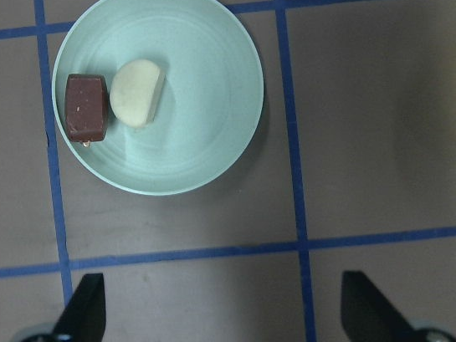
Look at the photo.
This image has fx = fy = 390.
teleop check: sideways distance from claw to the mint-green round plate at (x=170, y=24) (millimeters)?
33 millimeters to the left
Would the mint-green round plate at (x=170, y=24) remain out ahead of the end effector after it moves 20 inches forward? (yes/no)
no
